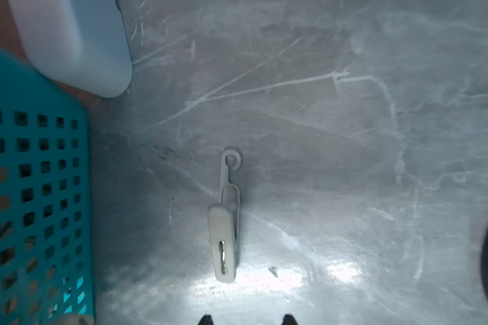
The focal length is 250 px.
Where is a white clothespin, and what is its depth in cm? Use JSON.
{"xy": [227, 232], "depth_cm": 13.8}
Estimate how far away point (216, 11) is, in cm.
15.0
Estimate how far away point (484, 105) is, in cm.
13.9
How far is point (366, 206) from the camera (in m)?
0.154
